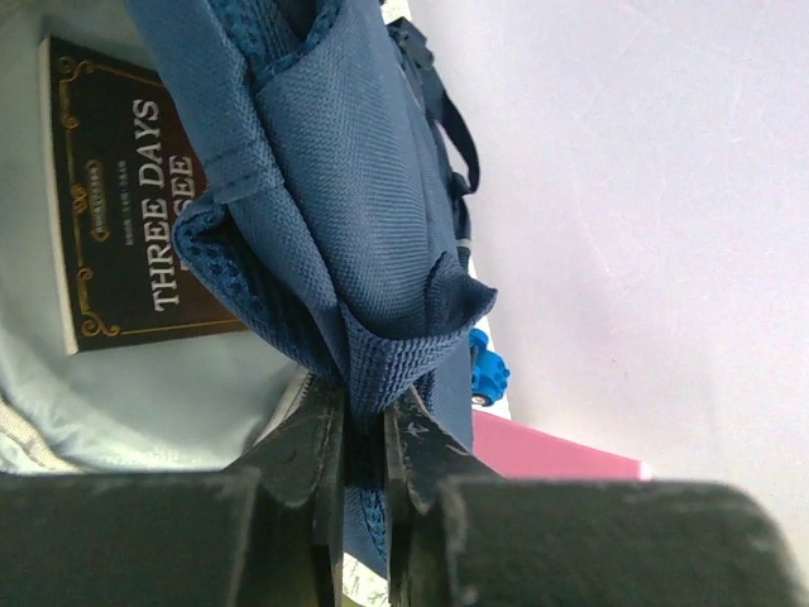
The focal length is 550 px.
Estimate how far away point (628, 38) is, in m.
0.53
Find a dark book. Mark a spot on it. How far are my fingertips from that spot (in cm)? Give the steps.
Where the fingertips would meet: at (367, 378), depth: about 14.9 cm
Dark book: at (134, 215), depth: about 27.0 cm
Forward = object depth - fingertip depth = 27.0 - 14.9 = 12.1 cm
Right of the fingertips: about -11.8 cm
Down from the fingertips: about -6.5 cm
Straight-line distance = sqrt(forward^2 + right^2 + down^2) = sqrt(12.1^2 + (-11.8)^2 + (-6.5)^2) = 18.1 cm
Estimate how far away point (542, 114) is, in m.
0.60
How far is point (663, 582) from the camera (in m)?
0.03
